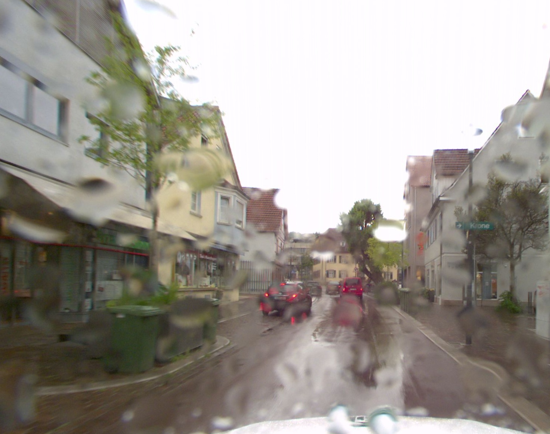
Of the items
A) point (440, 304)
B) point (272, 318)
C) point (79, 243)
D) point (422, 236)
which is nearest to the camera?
point (79, 243)

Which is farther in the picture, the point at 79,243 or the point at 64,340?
the point at 79,243

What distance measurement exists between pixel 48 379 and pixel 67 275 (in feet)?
21.9

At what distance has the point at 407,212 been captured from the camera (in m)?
42.7

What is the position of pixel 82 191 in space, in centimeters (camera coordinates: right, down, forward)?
(-496, -54, 1151)

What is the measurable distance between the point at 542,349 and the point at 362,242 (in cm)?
3355

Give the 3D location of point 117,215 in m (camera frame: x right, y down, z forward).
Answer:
(-3.57, 0.07, 9.84)

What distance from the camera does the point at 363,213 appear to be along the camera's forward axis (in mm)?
37790

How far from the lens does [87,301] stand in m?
12.3

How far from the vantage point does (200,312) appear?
821 centimetres

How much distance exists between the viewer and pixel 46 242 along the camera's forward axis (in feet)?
38.6

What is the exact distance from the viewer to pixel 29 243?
37.8 feet

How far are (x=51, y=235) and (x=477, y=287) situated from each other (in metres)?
16.8

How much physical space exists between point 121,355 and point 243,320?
779 cm

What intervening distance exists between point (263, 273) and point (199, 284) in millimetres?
16014

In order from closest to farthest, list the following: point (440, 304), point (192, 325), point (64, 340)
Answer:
1. point (192, 325)
2. point (64, 340)
3. point (440, 304)

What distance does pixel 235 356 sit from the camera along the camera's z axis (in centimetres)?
746

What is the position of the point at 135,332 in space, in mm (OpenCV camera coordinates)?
(-2163, 1868, 6263)

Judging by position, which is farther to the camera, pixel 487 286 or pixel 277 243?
pixel 277 243

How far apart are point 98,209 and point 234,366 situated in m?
5.04

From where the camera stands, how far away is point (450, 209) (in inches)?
782

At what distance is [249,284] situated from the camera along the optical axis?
3408 centimetres
